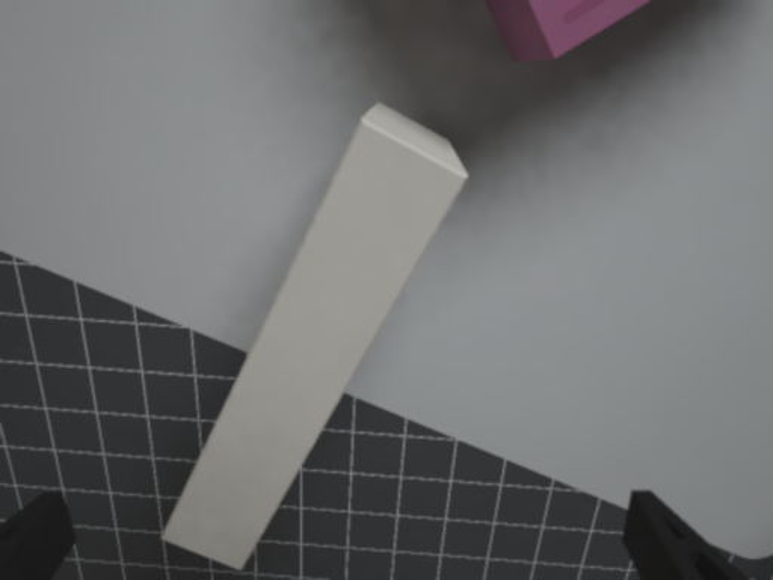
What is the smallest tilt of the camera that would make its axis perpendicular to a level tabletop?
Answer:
Around 22°.
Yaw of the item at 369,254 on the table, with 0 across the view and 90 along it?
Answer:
Around 63°.
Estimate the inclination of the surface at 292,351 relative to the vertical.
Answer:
Around 90°.
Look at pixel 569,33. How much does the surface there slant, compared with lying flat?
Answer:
Around 0°.
